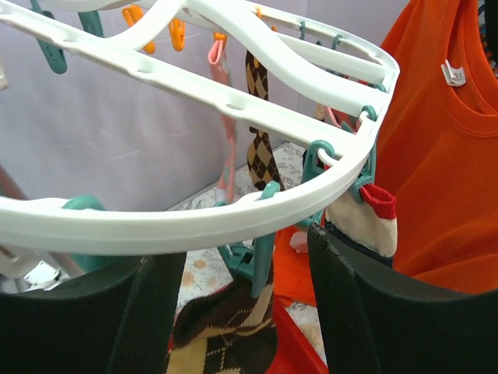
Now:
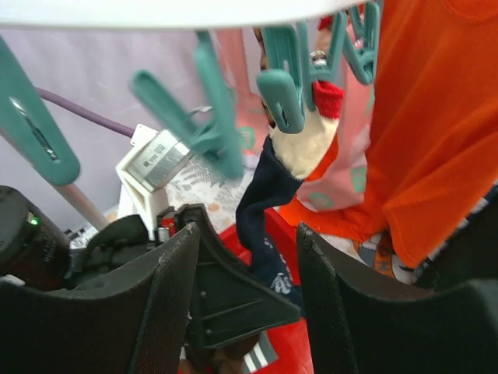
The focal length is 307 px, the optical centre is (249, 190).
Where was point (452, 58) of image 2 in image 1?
[450, 162]
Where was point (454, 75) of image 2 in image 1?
[453, 179]
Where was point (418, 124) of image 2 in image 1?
[414, 215]
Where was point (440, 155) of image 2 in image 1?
[437, 256]
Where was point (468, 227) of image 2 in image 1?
hidden
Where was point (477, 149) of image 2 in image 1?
[476, 264]
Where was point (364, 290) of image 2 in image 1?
on the gripper
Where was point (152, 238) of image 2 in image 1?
hidden
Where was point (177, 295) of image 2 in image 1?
on the gripper
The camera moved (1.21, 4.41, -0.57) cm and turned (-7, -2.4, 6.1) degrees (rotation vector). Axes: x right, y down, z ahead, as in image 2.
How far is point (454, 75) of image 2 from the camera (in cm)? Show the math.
Same point in image 1: (453, 179)
Lens distortion: small
With the camera's turn undone = (453, 179) rotated by (7, 2.4, -6.1) degrees = (471, 117)
Shift in y = 117 - 75 = 42 px
Pixels from centre = 117 - 190 = -73 px
Depth = (focal length × move down - pixels from centre × move ahead) / shift = (307 × 4.41 - (-73) × (-0.57)) / 42 = (1353.87 - 41.61) / 42 = 1312.26 / 42 = 31.2 cm
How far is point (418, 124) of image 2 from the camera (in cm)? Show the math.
Same point in image 1: (414, 215)
Lens distortion: small
With the camera's turn undone = (414, 215) rotated by (7, 2.4, -6.1) degrees = (431, 159)
Shift in y = 159 - 124 = 35 px
Pixels from centre = 159 - 190 = -31 px
Depth = (focal length × move down - pixels from centre × move ahead) / shift = (307 × 4.41 - (-31) × (-0.57)) / 35 = (1353.87 - 17.67) / 35 = 1336.2 / 35 = 38.2 cm
